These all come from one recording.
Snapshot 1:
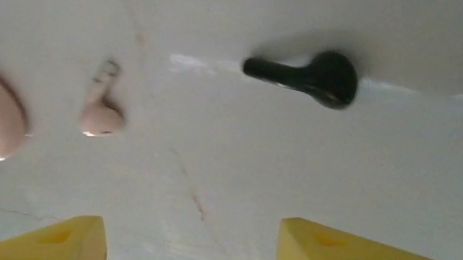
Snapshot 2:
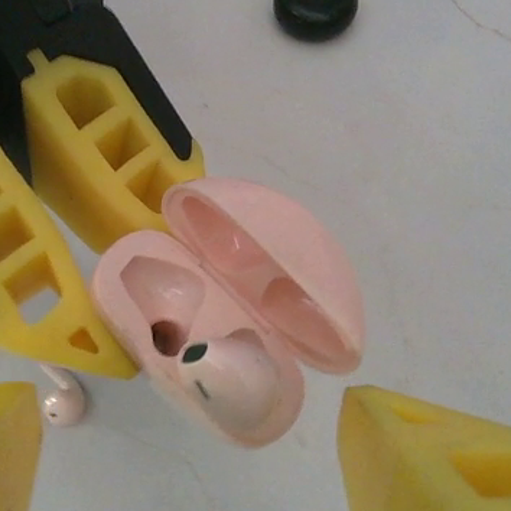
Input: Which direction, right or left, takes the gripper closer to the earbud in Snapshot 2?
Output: left
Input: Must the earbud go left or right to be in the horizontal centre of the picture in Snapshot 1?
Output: right
